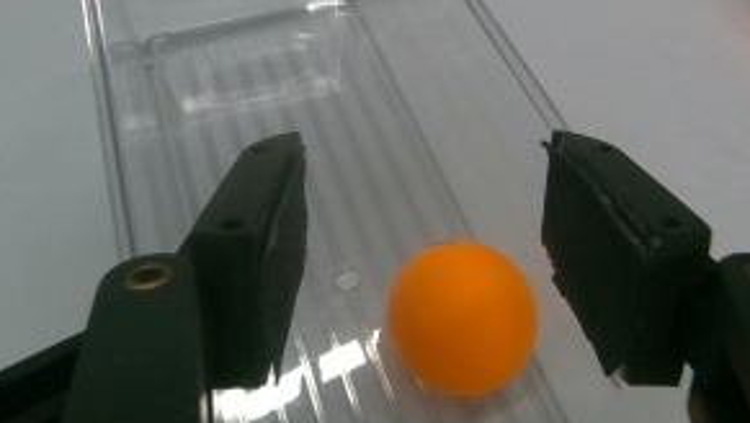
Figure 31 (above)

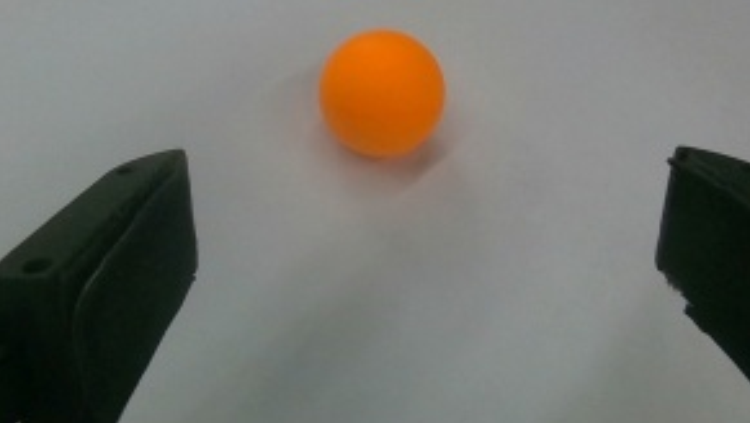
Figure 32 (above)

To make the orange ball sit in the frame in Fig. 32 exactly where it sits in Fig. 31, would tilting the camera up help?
yes
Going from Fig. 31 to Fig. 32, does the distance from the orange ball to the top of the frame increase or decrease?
decrease
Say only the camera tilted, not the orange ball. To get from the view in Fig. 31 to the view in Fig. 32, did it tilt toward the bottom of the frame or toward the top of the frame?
toward the bottom of the frame
